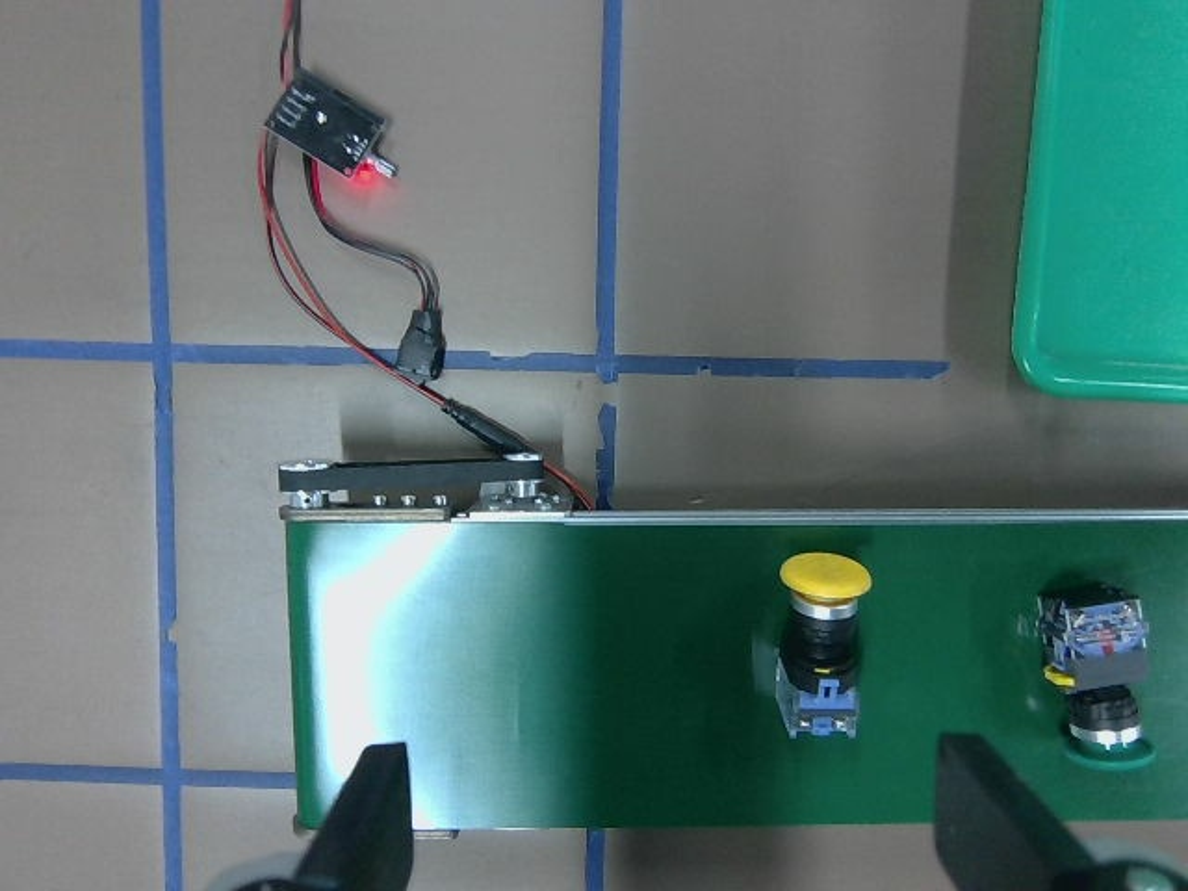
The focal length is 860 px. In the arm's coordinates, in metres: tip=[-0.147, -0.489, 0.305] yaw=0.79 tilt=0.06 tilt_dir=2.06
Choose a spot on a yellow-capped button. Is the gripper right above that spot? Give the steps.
Yellow-capped button: at (823, 576)
Where the gripper would land: (621, 542)
Offset right in the picture ≈ 0.092 m
Offset up in the picture ≈ -0.016 m
Picture right, in the arm's axes = (cos(yaw), sin(yaw)) = (cos(0.79), sin(0.79)) = (0.704, 0.710)
Picture up, in the arm's axes = (-sin(yaw), cos(yaw)) = (-0.710, 0.704)
Move = offset right × picture right + offset up × picture up = 0.092 × (0.704, 0.710) + (-0.016) × (-0.710, 0.704) = (0.076, 0.054) m
Target = tip + move = (-0.147, -0.489) + (0.076, 0.054) = (-0.071, -0.435) m
Length of the move = √(0.076² + 0.054²) = 0.093 m
Lined up (within 0.02 m)? 0.093 ≥ 0.02, so no
